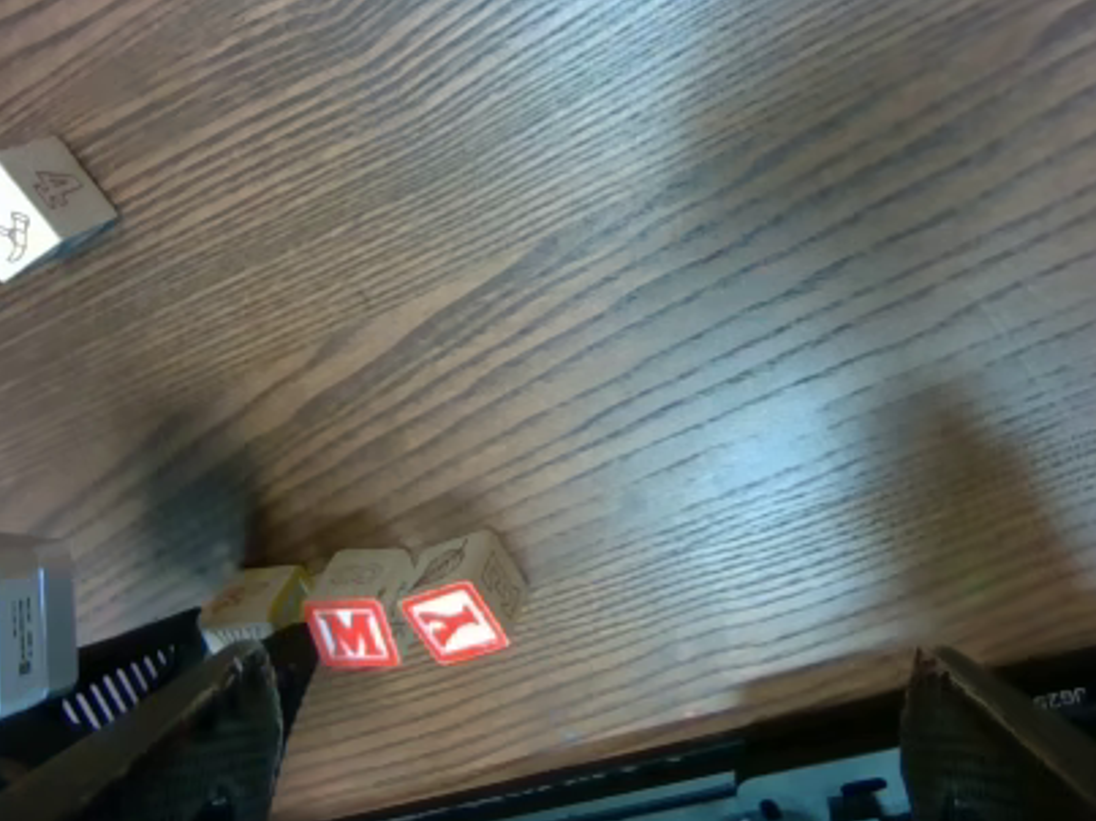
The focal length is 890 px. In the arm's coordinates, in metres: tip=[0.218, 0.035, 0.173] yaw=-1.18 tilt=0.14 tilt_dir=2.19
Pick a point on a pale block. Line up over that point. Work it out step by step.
Pale block: at (463, 594)
Going straight down, the gripper lands at: (677, 211)
Gap right in the image ≈ -0.064 m
Gap up in the image ≈ -0.126 m
Image right, in the arm's axes = (cos(yaw), sin(yaw)) = (cos(-1.18), sin(-1.18)) = (0.381, -0.925)
Image up, in the arm's axes = (-sin(yaw), cos(yaw)) = (0.925, 0.381)
Move = gap right × image right + gap up × image up = -0.064 × (0.381, -0.925) + (-0.126) × (0.925, 0.381) = (-0.141, 0.011) m
Target = tip + move = (0.218, 0.035) + (-0.141, 0.011) = (0.077, 0.046) m
Distance to move = √((-0.141)² + 0.011²) = 0.141 m
Already lined up (within 0.02 m)? 0.141 ≥ 0.02, so no
